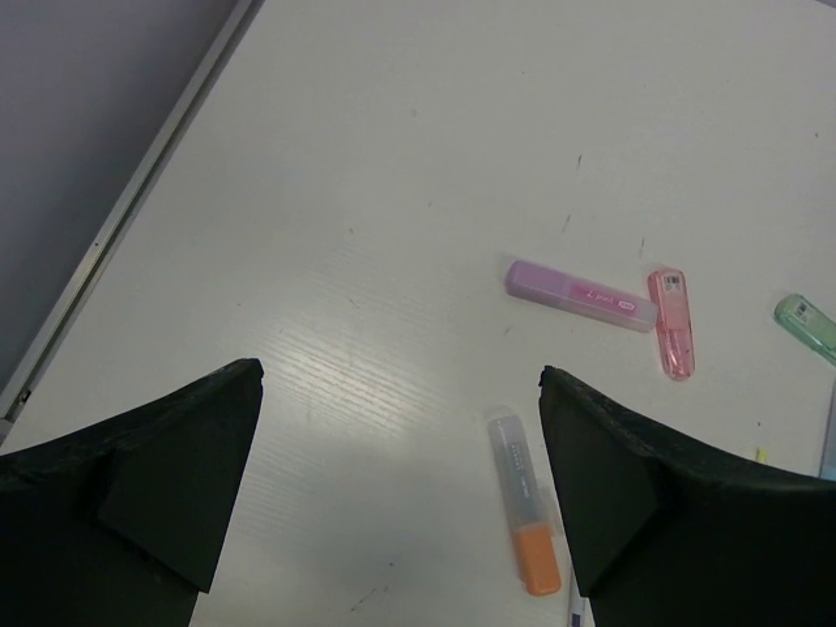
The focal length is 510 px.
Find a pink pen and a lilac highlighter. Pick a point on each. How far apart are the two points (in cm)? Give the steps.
Pink pen: pixel (666, 284), depth ≈ 39.2 cm
Lilac highlighter: pixel (529, 281), depth ≈ 37.8 cm
Gap in the image plane ≈ 10.9 cm
Depth gap = 39.2 − 37.8 = 1.4 cm
Distance = √(gap in the image plane² + depth gap²) = √(10.9² + 1.4²) = 11.0 cm
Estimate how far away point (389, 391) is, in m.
0.366
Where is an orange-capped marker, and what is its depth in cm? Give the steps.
Position in the image: (529, 525)
Edge pixels: (505, 417), (544, 595)
Size in the image = √((544 − 505)² + (595 − 417)²) = 182 px
Physical size ≈ 11.7 cm
Distance from the camera = focal length × physical size / size in the image = 510 × 11.7 / 182 = 32.8 cm
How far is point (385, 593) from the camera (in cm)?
33.7
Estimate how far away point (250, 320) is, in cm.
36.8
